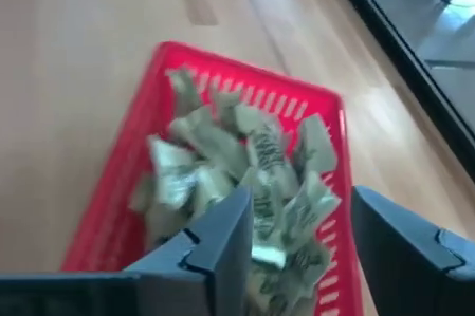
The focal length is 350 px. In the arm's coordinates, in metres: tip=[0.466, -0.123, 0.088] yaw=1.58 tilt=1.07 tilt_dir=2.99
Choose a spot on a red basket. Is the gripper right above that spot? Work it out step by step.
Red basket: at (106, 247)
Going straight down, the gripper lands at: (275, 253)
Gap right in the image ≈ -0.066 m
Gap up in the image ≈ 0.001 m
Image right, in the arm's axes = (cos(yaw), sin(yaw)) = (cos(1.58), sin(1.58)) = (-0.009, 1.000)
Image up, in the arm's axes = (-sin(yaw), cos(yaw)) = (-1.000, -0.009)
Move = gap right * image right + gap up * image up = -0.066 * (-0.009, 1.000) + 0.001 * (-1.000, -0.009) = (0.000, -0.066) m
Goal = tip + move = (0.466, -0.123) + (0.000, -0.066) = (0.466, -0.189) m
Distance to move = sqrt(0.000^2 + (-0.066)^2) = 0.066 m
Lined up (within 0.02 m)? 0.066 >= 0.02, so no
